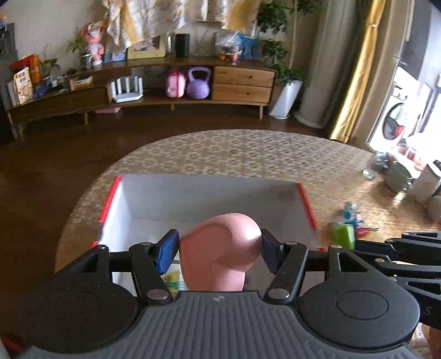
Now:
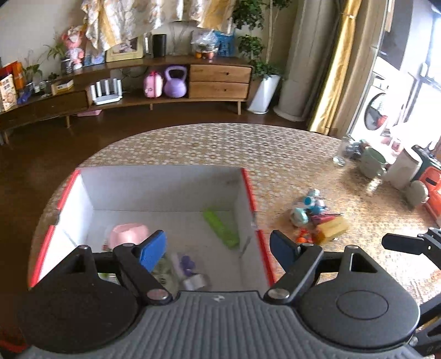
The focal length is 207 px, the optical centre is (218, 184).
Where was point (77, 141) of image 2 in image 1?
[95, 138]
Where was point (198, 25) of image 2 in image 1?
[223, 27]
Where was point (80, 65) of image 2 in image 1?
[100, 61]
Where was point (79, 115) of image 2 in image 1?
[97, 112]
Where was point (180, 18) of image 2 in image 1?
[204, 19]
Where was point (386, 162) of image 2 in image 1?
[411, 177]
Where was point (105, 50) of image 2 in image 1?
[126, 47]
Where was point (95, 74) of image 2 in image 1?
[116, 71]
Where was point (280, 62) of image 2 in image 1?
[302, 68]
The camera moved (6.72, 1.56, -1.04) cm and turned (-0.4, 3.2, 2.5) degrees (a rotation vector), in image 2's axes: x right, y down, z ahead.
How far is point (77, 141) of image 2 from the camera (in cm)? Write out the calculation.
Match in image 1: (95, 138)
Lens distortion: too large to triangulate
Depth ≈ 131.2 cm
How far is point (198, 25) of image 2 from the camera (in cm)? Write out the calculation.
Match in image 1: (223, 27)
Lens distortion: too large to triangulate
Depth ≈ 129.0 cm
